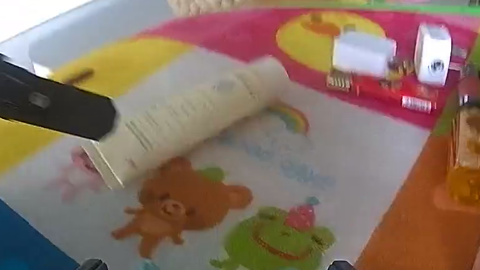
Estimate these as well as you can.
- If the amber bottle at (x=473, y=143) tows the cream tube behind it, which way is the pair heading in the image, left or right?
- right
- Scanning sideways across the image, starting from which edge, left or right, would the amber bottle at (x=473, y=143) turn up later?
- left
